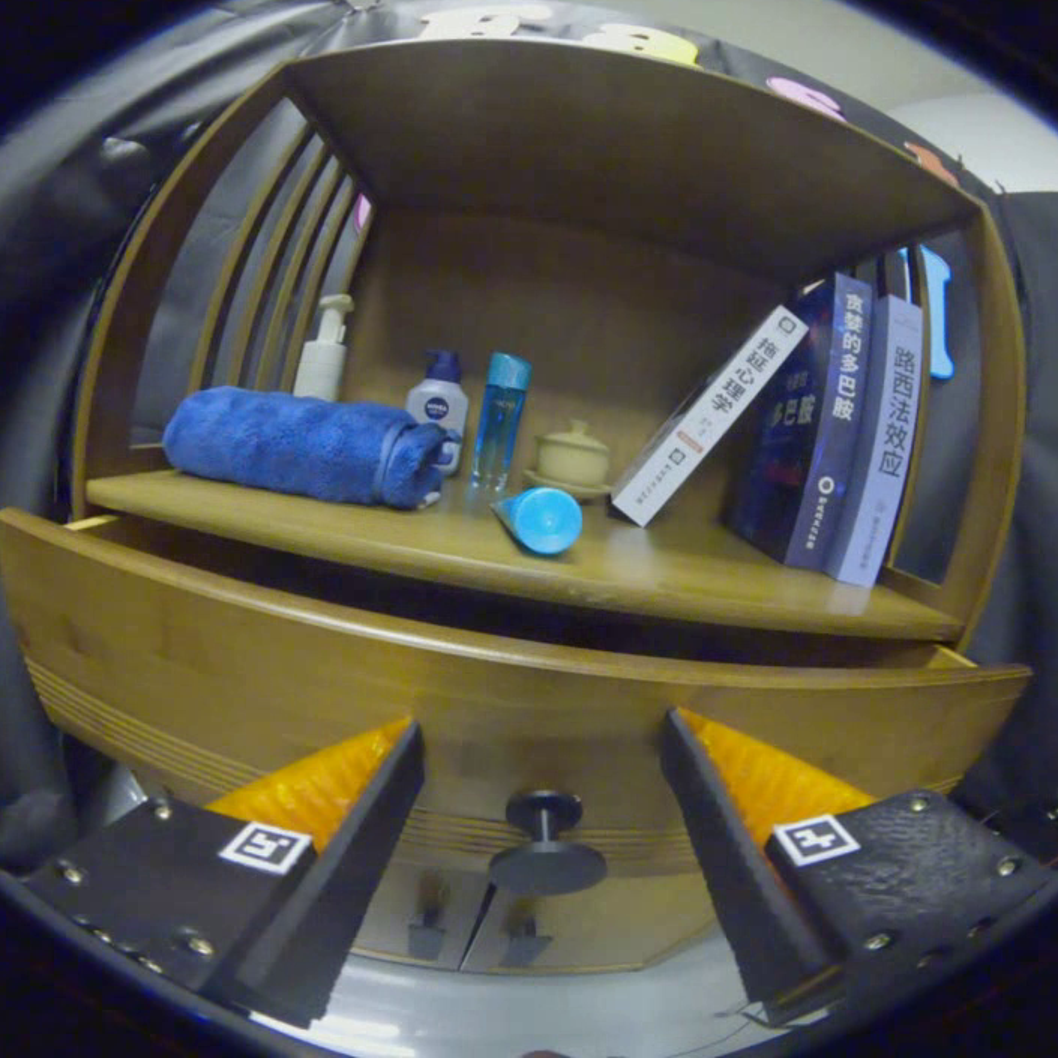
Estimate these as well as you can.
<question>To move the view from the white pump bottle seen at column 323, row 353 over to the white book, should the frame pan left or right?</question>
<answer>right</answer>
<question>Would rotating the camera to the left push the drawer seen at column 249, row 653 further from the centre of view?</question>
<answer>no</answer>
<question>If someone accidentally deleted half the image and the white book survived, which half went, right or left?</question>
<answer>left</answer>
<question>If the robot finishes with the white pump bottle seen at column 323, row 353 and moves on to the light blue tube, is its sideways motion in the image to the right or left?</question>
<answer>right</answer>
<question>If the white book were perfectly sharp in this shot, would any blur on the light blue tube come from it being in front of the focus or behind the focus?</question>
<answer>in front of the focus</answer>
